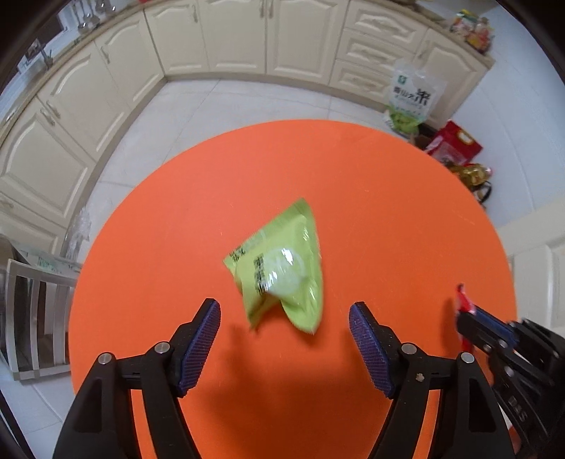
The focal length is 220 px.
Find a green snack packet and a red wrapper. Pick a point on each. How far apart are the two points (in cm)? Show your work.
Green snack packet: pixel (279, 268), depth ~ 13.6 cm
Red wrapper: pixel (463, 300), depth ~ 13.7 cm
Offset across the image ~ 15.9 cm
Depth offset = 13.7 - 13.6 = 0.1 cm
Distance = sqrt(offset across the image**2 + depth offset**2) = sqrt(15.9**2 + 0.1**2) = 15.9 cm
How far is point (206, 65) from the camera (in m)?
1.040
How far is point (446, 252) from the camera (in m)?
0.184
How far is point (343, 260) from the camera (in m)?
0.177
